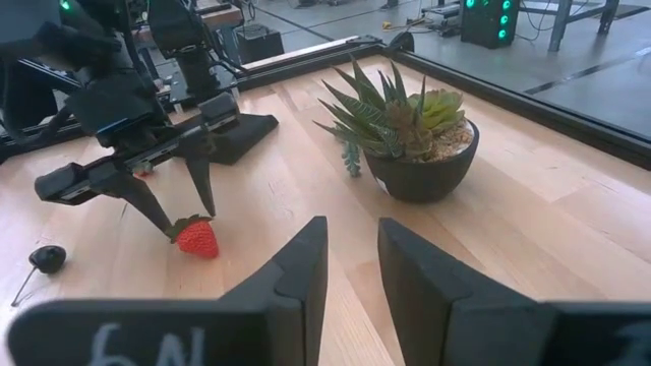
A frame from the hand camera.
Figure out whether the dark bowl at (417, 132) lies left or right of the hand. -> right
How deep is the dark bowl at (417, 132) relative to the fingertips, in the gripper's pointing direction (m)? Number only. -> 0.150
